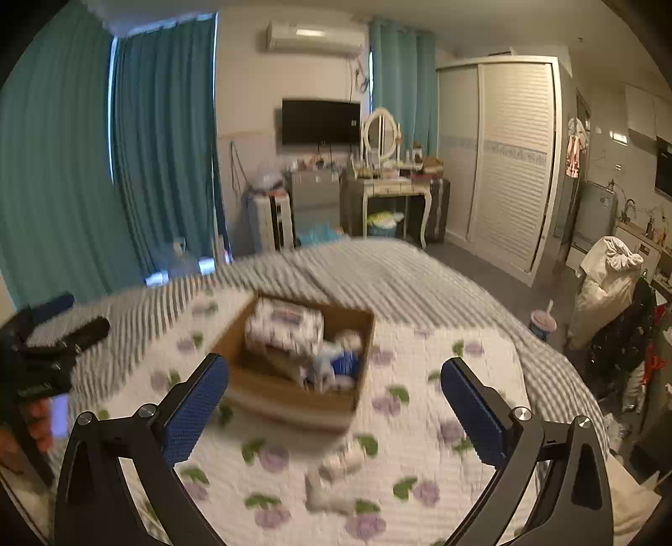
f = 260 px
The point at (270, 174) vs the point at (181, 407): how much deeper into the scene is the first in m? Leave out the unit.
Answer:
1.76
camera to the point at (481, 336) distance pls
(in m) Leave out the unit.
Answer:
0.49
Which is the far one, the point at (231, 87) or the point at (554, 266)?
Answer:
point at (554, 266)
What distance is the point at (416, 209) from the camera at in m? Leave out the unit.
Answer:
2.47
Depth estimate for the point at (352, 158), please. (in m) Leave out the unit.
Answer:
2.24
